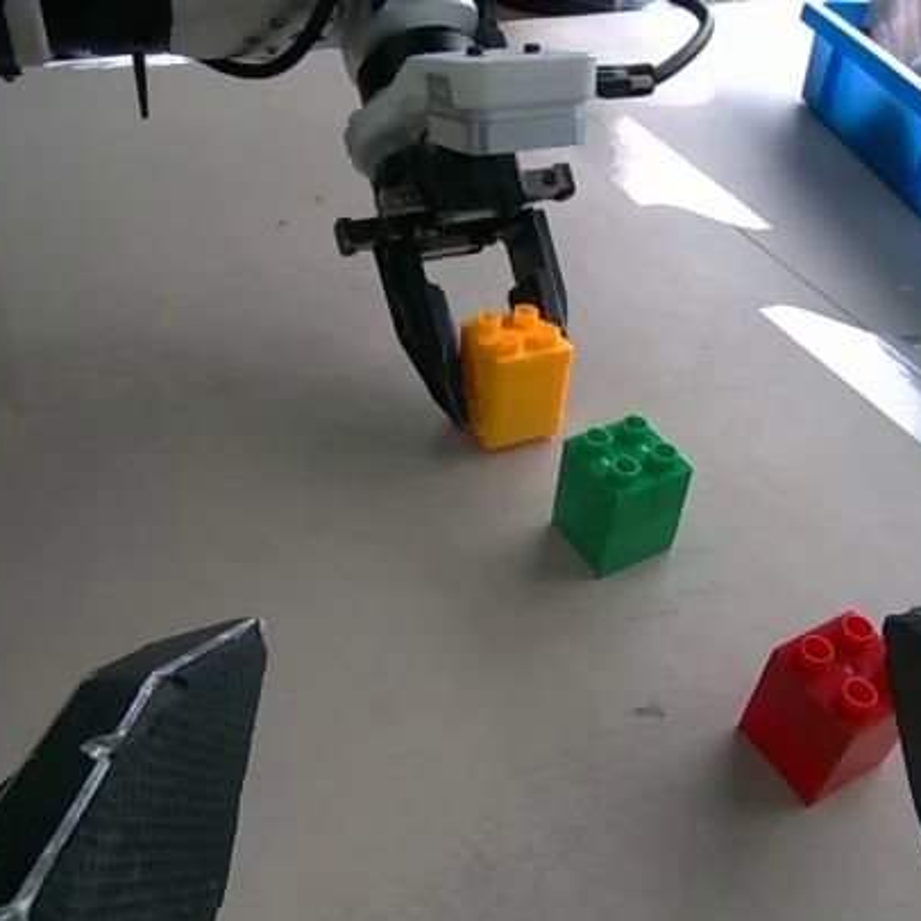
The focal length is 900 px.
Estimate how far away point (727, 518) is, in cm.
30.6
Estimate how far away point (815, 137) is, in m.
0.536
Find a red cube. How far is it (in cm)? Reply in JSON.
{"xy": [820, 708], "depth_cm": 21.9}
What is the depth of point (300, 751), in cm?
23.6
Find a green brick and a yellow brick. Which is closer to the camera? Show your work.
Green brick: at (622, 482), depth: about 26.4 cm
Yellow brick: at (518, 357), depth: about 29.7 cm
Compare the depths: 26.4 < 29.7
Closer: green brick
